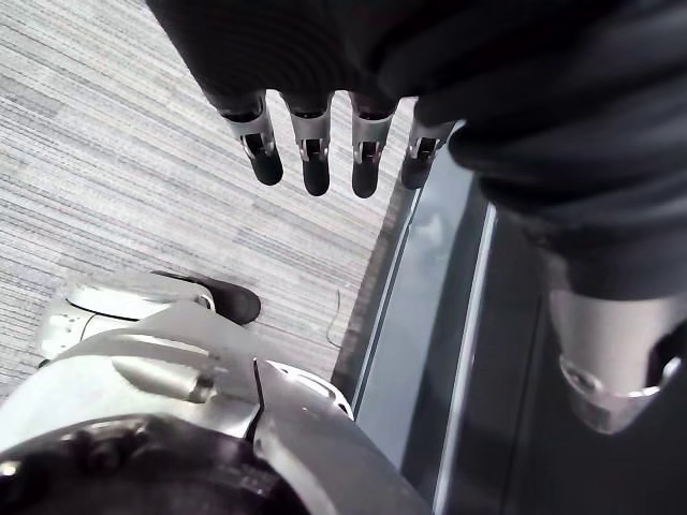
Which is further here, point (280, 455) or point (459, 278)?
point (459, 278)

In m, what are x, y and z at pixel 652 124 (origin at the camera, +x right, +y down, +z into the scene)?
(0.043, -0.021, 0.047)

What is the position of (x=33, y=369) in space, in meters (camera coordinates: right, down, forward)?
(-0.447, 0.142, 0.453)

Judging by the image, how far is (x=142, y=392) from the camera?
117 millimetres

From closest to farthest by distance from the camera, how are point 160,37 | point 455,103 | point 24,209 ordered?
point 455,103, point 24,209, point 160,37

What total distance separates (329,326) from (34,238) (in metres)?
0.466

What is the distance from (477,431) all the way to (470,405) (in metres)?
0.045

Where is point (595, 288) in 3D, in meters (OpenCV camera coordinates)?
(0.050, 0.004, 0.068)

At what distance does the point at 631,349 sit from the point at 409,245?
48.8 cm

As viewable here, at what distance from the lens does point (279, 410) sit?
11.9 centimetres

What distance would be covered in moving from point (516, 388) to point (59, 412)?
0.651m

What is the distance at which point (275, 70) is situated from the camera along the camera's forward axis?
0.251ft

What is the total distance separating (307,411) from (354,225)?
55.5cm

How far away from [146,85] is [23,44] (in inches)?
6.82

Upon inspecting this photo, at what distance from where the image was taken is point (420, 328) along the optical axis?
0.538 m

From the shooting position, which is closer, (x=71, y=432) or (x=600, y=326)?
(x=600, y=326)

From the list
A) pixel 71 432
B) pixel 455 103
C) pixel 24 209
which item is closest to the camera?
pixel 455 103

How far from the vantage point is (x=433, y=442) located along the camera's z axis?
51.7cm

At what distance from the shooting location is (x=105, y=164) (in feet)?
1.667

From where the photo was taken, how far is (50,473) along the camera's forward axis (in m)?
0.085

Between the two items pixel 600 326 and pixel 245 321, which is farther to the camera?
pixel 245 321

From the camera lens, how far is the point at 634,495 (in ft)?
1.461

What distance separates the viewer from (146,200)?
0.525 meters
